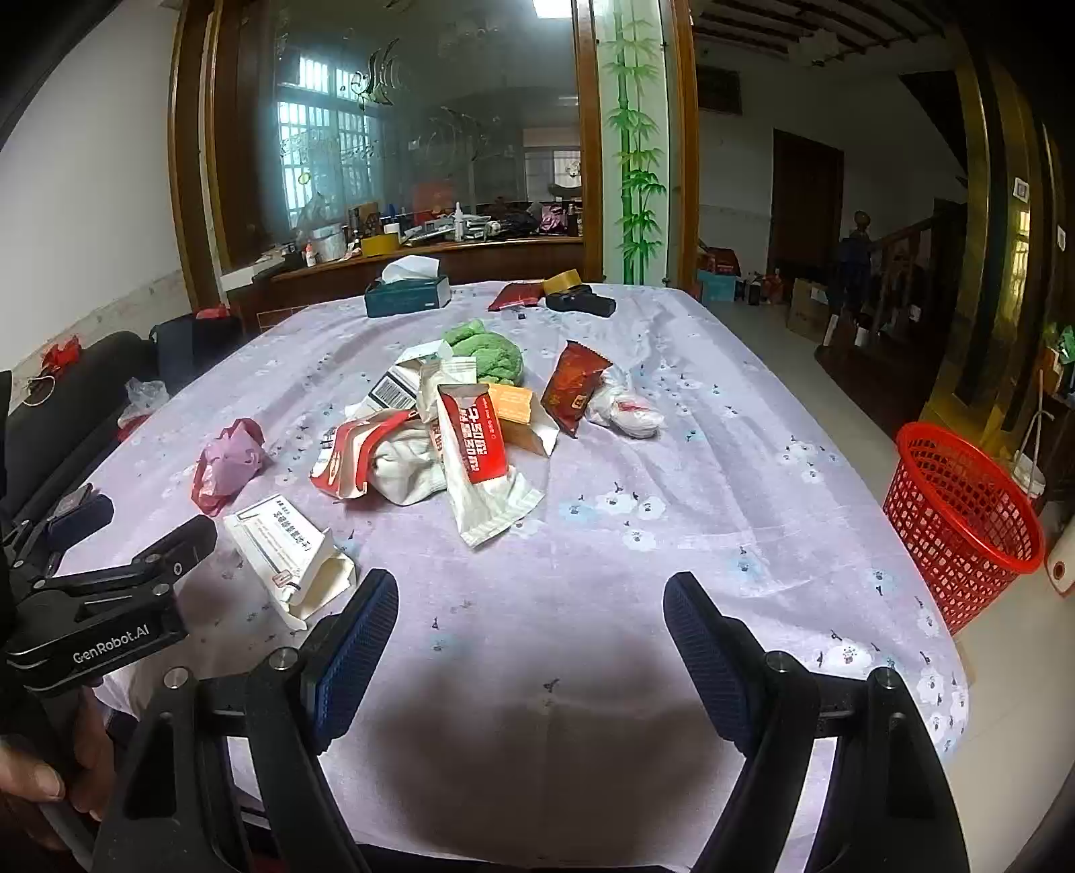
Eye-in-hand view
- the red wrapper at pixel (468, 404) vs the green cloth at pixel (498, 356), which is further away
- The green cloth is deeper.
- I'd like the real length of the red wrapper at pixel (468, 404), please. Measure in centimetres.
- Probably 6.1 cm.
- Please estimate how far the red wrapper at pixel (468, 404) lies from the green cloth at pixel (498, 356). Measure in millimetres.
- Approximately 126 mm.
